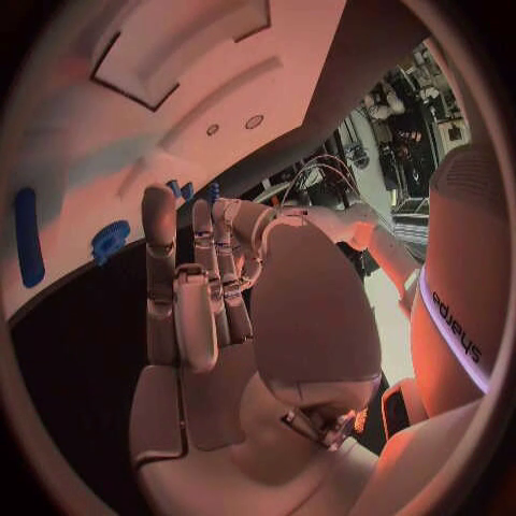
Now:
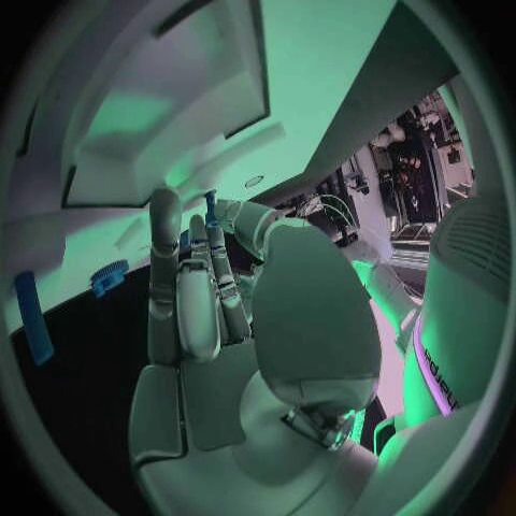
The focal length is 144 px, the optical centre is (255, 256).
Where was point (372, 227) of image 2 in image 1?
[372, 200]
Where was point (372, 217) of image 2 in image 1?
[372, 190]
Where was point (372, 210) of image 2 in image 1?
[372, 182]
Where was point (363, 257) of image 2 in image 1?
[365, 217]
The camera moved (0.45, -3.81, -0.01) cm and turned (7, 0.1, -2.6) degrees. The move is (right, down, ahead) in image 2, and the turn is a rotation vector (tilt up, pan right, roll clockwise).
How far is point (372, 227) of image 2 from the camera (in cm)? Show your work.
Same point in image 1: (372, 200)
Lens distortion: too large to triangulate
Estimated depth ≈ 207.7 cm
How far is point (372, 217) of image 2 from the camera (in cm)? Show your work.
Same point in image 1: (372, 190)
Lens distortion: too large to triangulate
Estimated depth ≈ 203.7 cm
